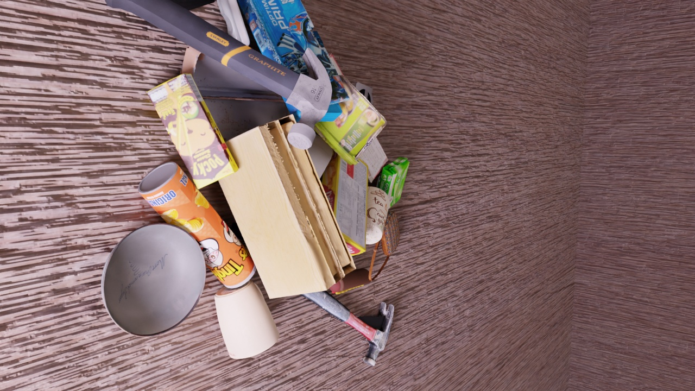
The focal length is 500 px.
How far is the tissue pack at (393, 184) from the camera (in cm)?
110.1
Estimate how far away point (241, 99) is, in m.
0.755
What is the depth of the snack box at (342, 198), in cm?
92.9
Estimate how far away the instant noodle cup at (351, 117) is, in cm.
86.0
